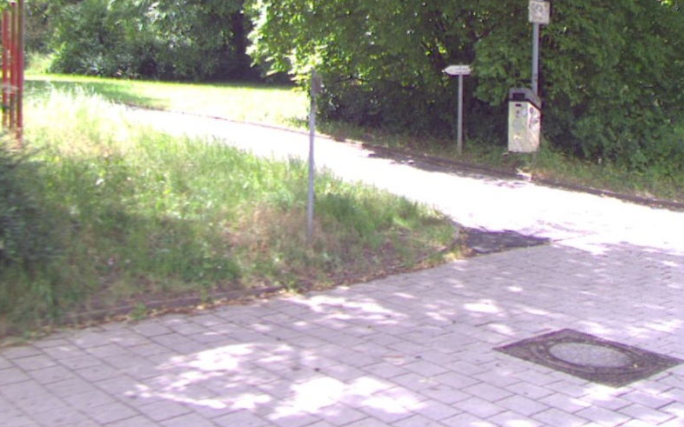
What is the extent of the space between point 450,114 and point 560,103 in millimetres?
2170

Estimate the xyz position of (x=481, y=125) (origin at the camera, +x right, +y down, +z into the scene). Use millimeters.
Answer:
(2476, -1515, 15438)

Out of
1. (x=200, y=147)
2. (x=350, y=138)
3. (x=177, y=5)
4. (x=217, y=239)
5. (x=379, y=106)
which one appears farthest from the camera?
(x=177, y=5)

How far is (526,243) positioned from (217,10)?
38.1m

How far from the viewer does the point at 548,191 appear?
10.8m

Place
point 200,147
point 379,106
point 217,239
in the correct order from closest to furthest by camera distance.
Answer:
point 217,239, point 200,147, point 379,106

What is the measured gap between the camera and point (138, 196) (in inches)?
294

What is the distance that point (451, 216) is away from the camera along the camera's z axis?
28.1ft

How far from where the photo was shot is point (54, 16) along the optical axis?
45.0 m

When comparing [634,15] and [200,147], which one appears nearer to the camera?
[200,147]

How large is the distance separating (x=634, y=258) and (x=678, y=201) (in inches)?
150

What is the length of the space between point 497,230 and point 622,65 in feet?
23.2

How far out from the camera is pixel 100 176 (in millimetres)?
8175

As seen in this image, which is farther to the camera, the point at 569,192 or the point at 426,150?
the point at 426,150

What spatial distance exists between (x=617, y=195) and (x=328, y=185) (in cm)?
413

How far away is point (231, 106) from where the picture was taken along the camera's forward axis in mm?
18757

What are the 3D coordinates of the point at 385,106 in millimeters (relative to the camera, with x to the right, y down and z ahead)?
(834, -2005, 16774)

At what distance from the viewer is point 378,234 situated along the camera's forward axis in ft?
23.9

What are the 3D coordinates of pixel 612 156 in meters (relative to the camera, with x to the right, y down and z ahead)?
(4.22, -0.88, 13.81)

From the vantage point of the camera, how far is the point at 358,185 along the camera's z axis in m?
8.88

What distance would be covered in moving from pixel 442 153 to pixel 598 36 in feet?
9.36

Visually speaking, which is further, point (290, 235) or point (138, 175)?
point (138, 175)

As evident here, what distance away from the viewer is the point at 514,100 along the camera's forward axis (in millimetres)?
12219
